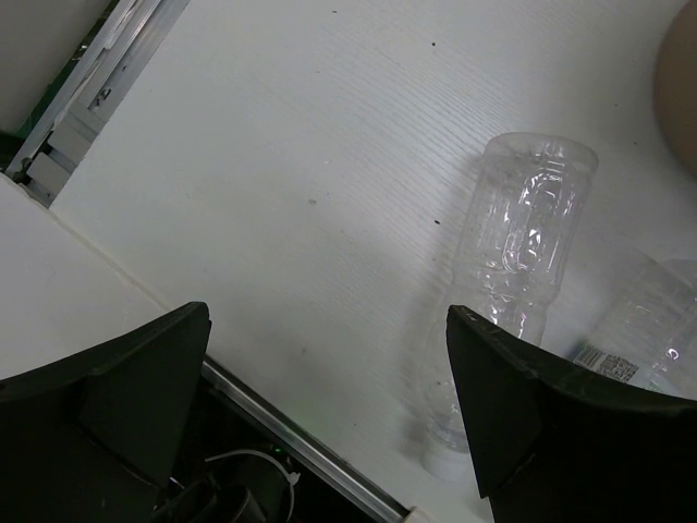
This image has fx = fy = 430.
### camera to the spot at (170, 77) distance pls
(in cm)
The camera is 30.3 cm from the spot at (170, 77).

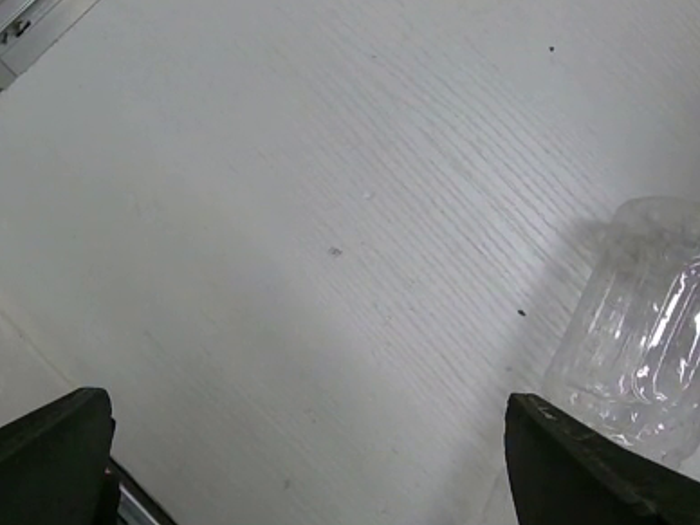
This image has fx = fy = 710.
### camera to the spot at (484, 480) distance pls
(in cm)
The camera is 30.9 cm from the spot at (484, 480).

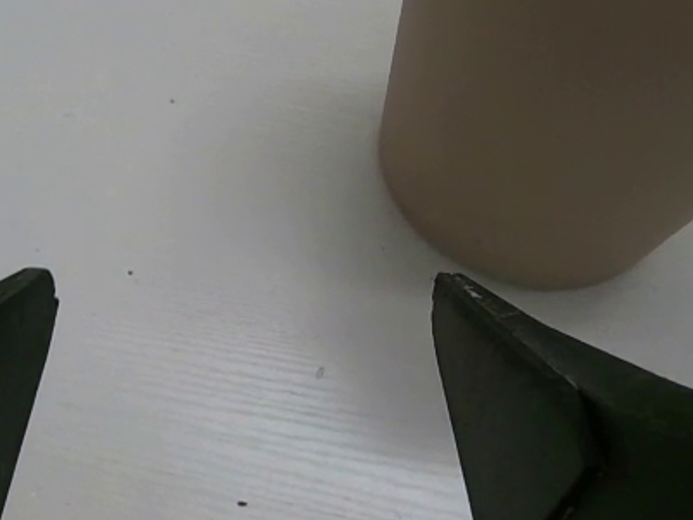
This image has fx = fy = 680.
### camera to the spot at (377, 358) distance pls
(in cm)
The camera is 32.2 cm from the spot at (377, 358).

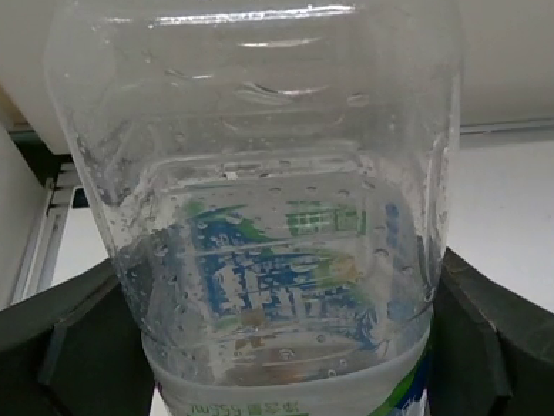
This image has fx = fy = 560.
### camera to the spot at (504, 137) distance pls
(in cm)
The camera is 73.3 cm from the spot at (504, 137).

